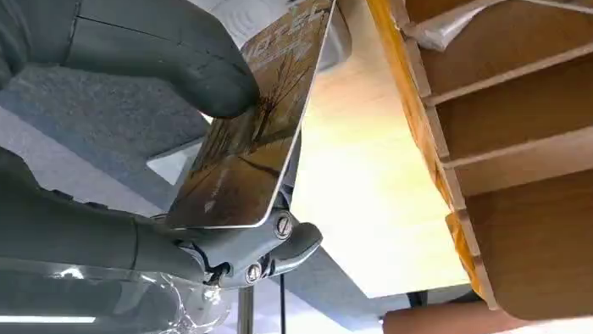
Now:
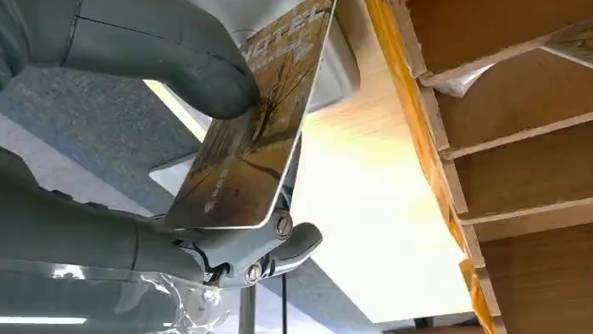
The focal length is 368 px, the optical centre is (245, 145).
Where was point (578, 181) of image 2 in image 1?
[547, 123]
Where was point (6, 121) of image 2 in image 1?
[2, 112]
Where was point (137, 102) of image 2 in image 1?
[134, 92]
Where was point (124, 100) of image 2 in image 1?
[122, 89]
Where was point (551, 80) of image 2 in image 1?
[524, 30]
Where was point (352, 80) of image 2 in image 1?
[345, 46]
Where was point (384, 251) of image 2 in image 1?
[378, 222]
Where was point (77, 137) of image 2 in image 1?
[75, 127]
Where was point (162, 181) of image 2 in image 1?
[160, 171]
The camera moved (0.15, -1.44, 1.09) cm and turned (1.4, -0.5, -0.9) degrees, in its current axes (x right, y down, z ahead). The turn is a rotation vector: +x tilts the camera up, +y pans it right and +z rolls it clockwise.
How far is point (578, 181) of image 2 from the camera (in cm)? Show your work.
Match in image 1: (547, 123)
Lens distortion: small
Without the rotation = (547, 123) rotated by (-1.4, 0.5, 0.9) degrees = (552, 137)
Parallax in y = 137 − 181 = -44 px
Pixels from centre = 137 − 145 = -8 px
Depth = (focal length × move down − pixels from centre × move ahead) ÷ parallax = (368 × (-1.44) − (-8) × 1.09) ÷ (-44) = (-529.92 − (-8.72)) ÷ (-44) = -521.2 ÷ (-44) = 11.8 cm
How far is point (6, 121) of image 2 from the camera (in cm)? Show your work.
Match in image 1: (2, 112)
Lens distortion: small
Without the rotation = (2, 112) rotated by (-1.4, 0.5, 0.9) degrees = (8, 117)
Parallax in y = 117 − 121 = -4 px, too small to triangulate
Depth by eye ≈ 135.4 cm
